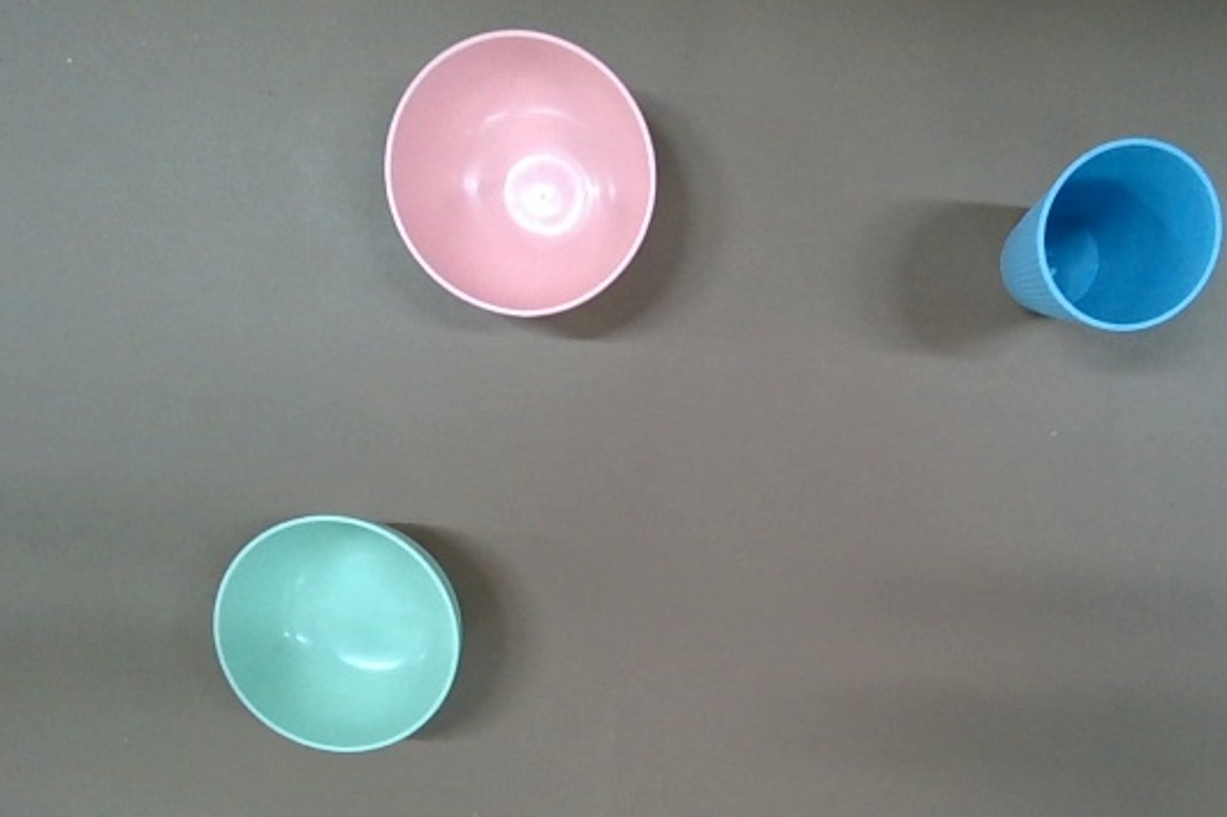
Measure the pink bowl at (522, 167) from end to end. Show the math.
Actual size ≈ 13.6 cm
Endpoints: (519, 31), (519, 315)
Size in the image = 315 − 31 = 284 px
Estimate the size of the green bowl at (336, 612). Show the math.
Actual size ≈ 13.0 cm
Endpoints: (216, 634), (459, 634)
Size in the image = 459 − 216 = 243 px
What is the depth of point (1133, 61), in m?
0.476
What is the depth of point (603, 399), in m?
0.514
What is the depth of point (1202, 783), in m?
0.549
